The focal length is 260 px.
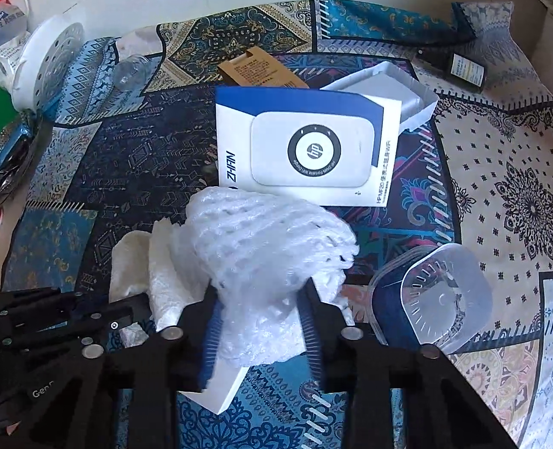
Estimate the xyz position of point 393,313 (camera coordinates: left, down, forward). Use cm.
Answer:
(-6.2, 4.7, 12.4)

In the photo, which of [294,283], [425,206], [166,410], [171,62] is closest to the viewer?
[166,410]

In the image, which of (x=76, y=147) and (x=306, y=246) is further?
(x=76, y=147)

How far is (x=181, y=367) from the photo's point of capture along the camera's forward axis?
0.220ft

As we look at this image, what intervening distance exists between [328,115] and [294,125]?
0.020 metres

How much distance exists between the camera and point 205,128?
0.815 ft

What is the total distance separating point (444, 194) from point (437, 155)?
0.131 feet

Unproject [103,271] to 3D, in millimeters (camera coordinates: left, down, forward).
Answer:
(155, 44, 199)

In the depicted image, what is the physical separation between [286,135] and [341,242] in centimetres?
6.6

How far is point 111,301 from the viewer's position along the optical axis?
0.155 meters

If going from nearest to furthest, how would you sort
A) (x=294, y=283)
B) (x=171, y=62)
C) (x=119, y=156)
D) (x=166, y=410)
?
(x=166, y=410) → (x=294, y=283) → (x=119, y=156) → (x=171, y=62)

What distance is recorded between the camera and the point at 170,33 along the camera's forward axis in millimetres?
299

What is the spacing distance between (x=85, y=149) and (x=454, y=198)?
420 mm

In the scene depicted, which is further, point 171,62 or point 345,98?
point 171,62

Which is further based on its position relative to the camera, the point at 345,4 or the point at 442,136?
the point at 345,4

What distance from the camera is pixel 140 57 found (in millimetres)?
326

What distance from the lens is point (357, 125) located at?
14.1cm

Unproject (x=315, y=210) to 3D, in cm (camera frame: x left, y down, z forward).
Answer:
(-2.0, -0.7, 13.9)

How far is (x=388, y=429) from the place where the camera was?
0.043 m

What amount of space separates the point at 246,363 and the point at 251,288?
47 mm

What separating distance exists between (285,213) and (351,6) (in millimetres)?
325

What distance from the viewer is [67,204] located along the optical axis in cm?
24.1

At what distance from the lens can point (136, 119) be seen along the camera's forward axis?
27.8cm
